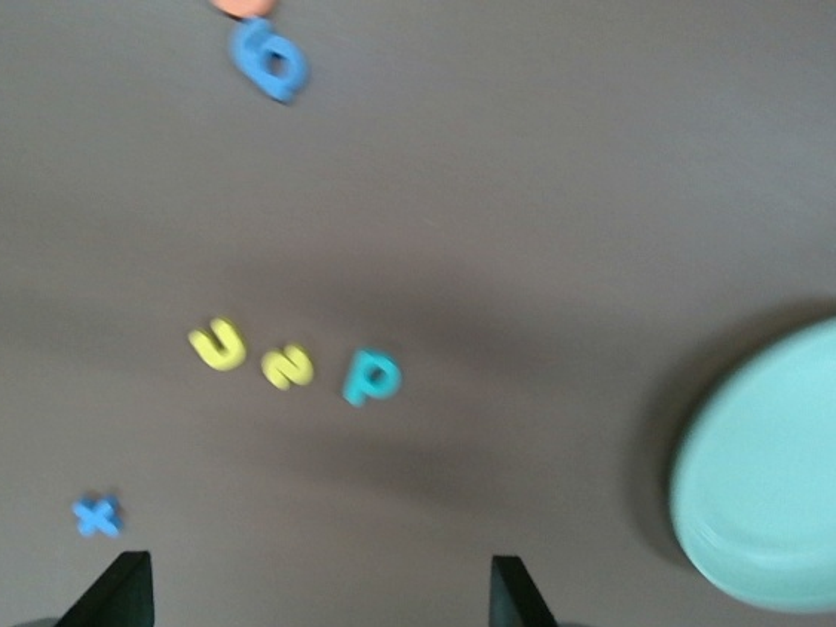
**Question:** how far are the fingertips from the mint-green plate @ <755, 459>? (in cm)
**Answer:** 31.1

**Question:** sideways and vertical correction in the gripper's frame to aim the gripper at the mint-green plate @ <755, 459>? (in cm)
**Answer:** 25.2 right, then 2.4 down

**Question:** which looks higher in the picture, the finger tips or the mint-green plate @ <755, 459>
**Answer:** the mint-green plate @ <755, 459>

